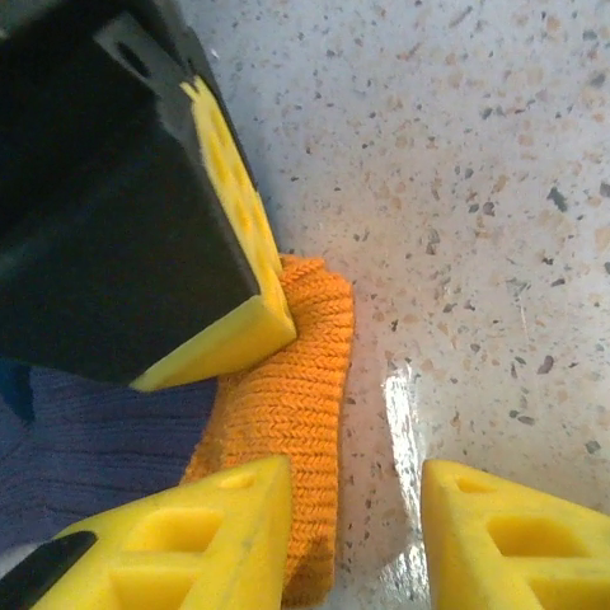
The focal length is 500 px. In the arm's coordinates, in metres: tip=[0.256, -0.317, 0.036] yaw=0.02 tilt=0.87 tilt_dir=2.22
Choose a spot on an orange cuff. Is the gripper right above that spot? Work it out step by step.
Orange cuff: pixel (291, 395)
Going straight down, the gripper lands at: (415, 472)
Gap right in the image ≈ -0.021 m
Gap up in the image ≈ 0.016 m
Image right, in the arm's axes = (cos(yaw), sin(yaw)) = (cos(0.02), sin(0.02)) = (1.000, 0.020)
Image up, in the arm's axes = (-sin(yaw), cos(yaw)) = (-0.020, 1.000)
Move = gap right · image right + gap up · image up = -0.021 · (1.000, 0.020) + 0.016 · (-0.020, 1.000) = (-0.021, 0.016) m
Goal = tip + move = (0.256, -0.317) + (-0.021, 0.016) = (0.235, -0.301) m
Distance to move = √((-0.021)² + 0.016²) = 0.026 m
Lined up (within 0.02 m)? 0.026 ≥ 0.02, so no
